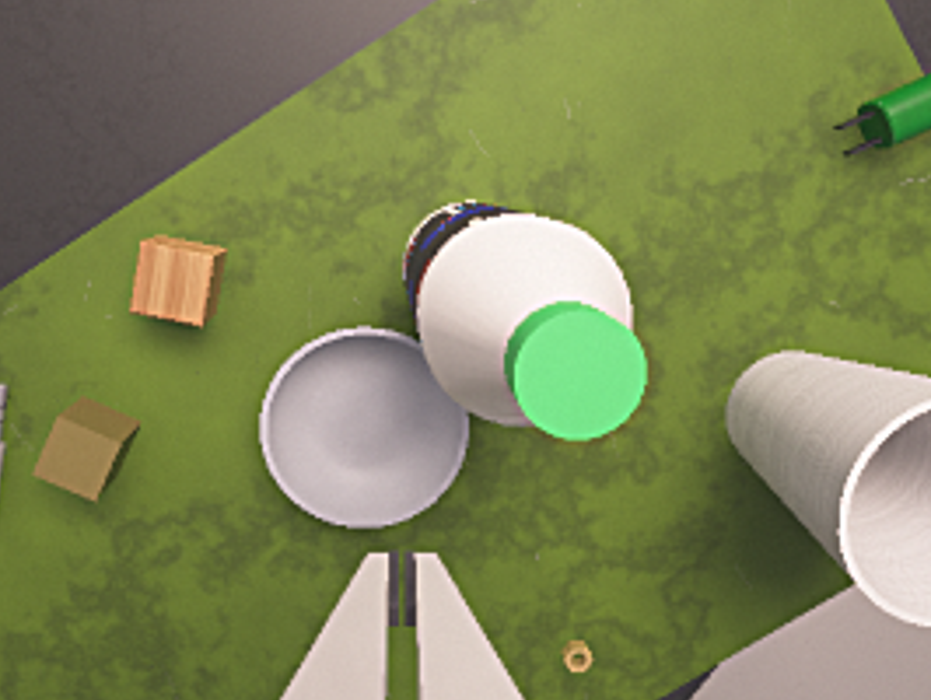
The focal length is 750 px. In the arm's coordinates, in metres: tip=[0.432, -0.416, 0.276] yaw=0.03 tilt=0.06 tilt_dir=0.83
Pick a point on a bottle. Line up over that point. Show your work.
Bottle: at (551, 348)
Going straight down, the gripper lands at: (384, 337)
Offset right in the picture ≈ 0.034 m
Offset up in the picture ≈ 0.034 m
Picture right, in the arm's axes = (cos(yaw), sin(yaw)) = (cos(0.03), sin(0.03)) = (1.000, 0.030)
Picture up, in the arm's axes = (-sin(yaw), cos(yaw)) = (-0.030, 1.000)
Move = offset right × picture right + offset up × picture up = 0.034 × (1.000, 0.030) + 0.034 × (-0.030, 1.000) = (0.033, 0.035) m
Goal = tip + move = (0.432, -0.416) + (0.033, 0.035) = (0.465, -0.381) m
Length of the move = √(0.033² + 0.035²) = 0.048 m
Lined up already (within 0.02 m)? 0.048 ≥ 0.02, so no
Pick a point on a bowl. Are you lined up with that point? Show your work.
Bowl: at (362, 428)
Going straight down, the gripper lands at: (384, 337)
Offset right in the picture ≈ -0.010 m
Offset up in the picture ≈ -0.050 m
Picture right, in the arm's axes = (cos(yaw), sin(yaw)) = (cos(0.03), sin(0.03)) = (1.000, 0.030)
Picture up, in the arm's axes = (-sin(yaw), cos(yaw)) = (-0.030, 1.000)
Move = offset right × picture right + offset up × picture up = -0.010 × (1.000, 0.030) + (-0.050) × (-0.030, 1.000) = (-0.009, -0.050) m
Goal = tip + move = (0.432, -0.416) + (-0.009, -0.050) = (0.423, -0.466) m
Length of the move = √((-0.009)² + (-0.050)²) = 0.051 m
Lined up (within 0.02 m)? 0.051 ≥ 0.02, so no
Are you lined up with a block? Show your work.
Block: at (176, 281)
Going straight down, the gripper lands at: (384, 337)
Offset right in the picture ≈ -0.090 m
Offset up in the picture ≈ 0.027 m
Picture right, in the arm's axes = (cos(yaw), sin(yaw)) = (cos(0.03), sin(0.03)) = (1.000, 0.030)
Picture up, in the arm's axes = (-sin(yaw), cos(yaw)) = (-0.030, 1.000)
Move = offset right × picture right + offset up × picture up = -0.090 × (1.000, 0.030) + 0.027 × (-0.030, 1.000) = (-0.091, 0.024) m
Goal = tip + move = (0.432, -0.416) + (-0.091, 0.024) = (0.341, -0.392) m
Length of the move = √((-0.091)² + 0.024²) = 0.094 m
Lined up (within 0.02 m)? 0.094 ≥ 0.02, so no
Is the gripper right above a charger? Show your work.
Charger: at (911, 110)
Going straight down, the gripper lands at: (384, 337)
Offset right in the picture ≈ 0.233 m
Offset up in the picture ≈ 0.101 m
Picture right, in the arm's axes = (cos(yaw), sin(yaw)) = (cos(0.03), sin(0.03)) = (1.000, 0.030)
Picture up, in the arm's axes = (-sin(yaw), cos(yaw)) = (-0.030, 1.000)
Move = offset right × picture right + offset up × picture up = 0.233 × (1.000, 0.030) + 0.101 × (-0.030, 1.000) = (0.230, 0.108) m
Goal = tip + move = (0.432, -0.416) + (0.230, 0.108) = (0.662, -0.308) m
Length of the move = √(0.230² + 0.108²) = 0.254 m
Lined up (within 0.02 m)? 0.254 ≥ 0.02, so no
